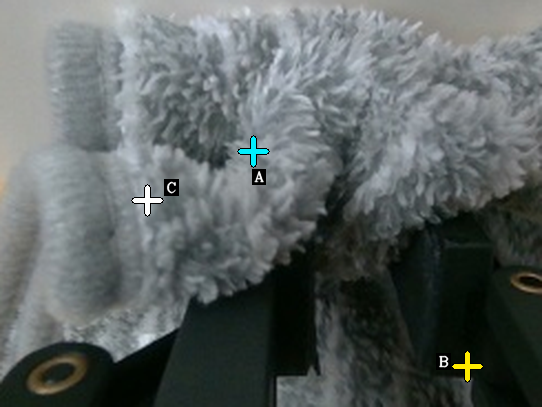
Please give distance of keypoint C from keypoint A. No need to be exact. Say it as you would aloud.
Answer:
Two centimetres
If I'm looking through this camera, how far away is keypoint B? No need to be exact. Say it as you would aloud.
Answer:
Eight centimetres
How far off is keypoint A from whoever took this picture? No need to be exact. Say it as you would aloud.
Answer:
Seven centimetres
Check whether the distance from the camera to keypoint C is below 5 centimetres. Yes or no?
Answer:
No
